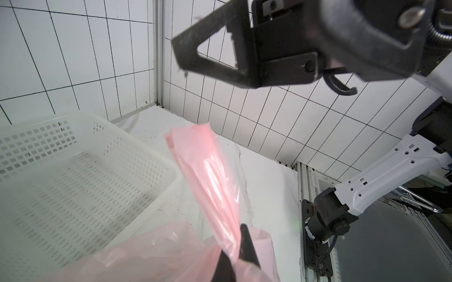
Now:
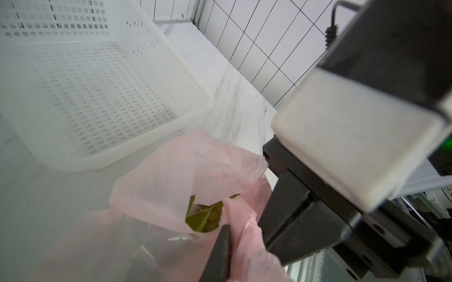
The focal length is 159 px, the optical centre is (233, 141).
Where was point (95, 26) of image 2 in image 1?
[65, 146]
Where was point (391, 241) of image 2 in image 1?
moved
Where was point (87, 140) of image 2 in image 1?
[65, 260]
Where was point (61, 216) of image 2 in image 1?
out of view
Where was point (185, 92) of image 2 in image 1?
[156, 172]
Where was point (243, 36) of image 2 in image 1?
[201, 100]
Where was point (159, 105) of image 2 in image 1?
[136, 192]
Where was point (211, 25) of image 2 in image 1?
[173, 100]
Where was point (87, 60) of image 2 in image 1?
[60, 179]
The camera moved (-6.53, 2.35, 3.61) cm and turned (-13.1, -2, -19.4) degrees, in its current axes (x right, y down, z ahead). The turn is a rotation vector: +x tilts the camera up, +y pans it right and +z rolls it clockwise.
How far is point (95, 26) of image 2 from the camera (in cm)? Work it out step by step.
Same point in image 1: (65, 146)
Lens distortion: small, but non-square pixels can throw off triangulation
Estimated depth: about 35.4 cm
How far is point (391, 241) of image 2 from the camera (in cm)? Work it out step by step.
Same point in image 1: it moved, so can't triangulate
Estimated depth: about 9.1 cm
